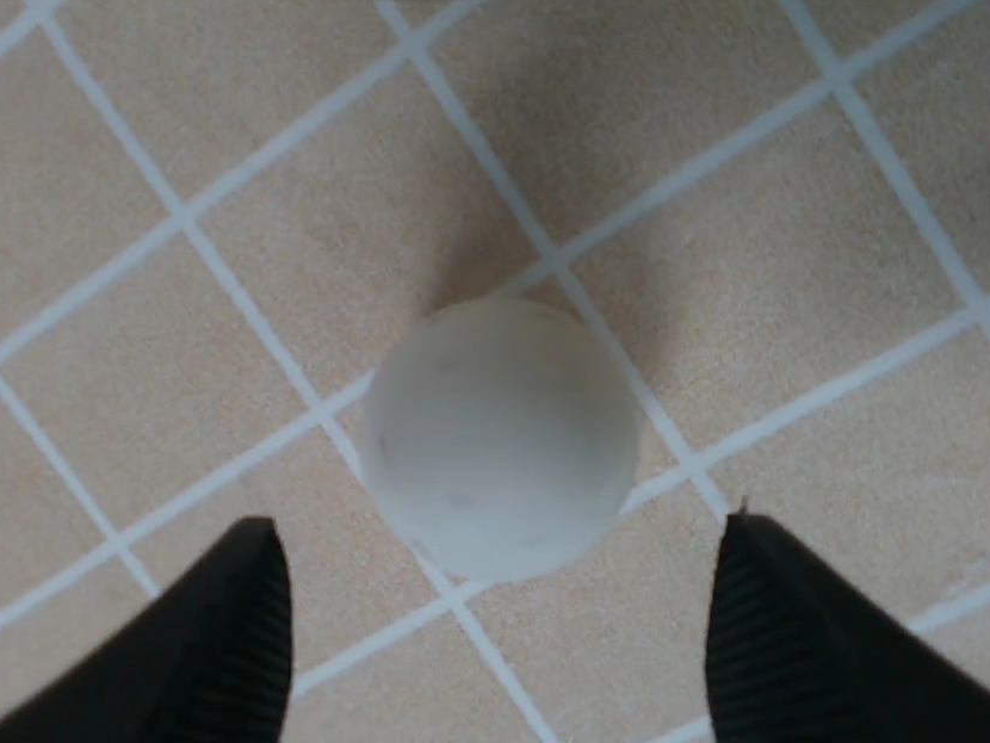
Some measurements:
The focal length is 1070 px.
I need the width of the ball seen at [499, 449].
Answer: 3.7 centimeters.
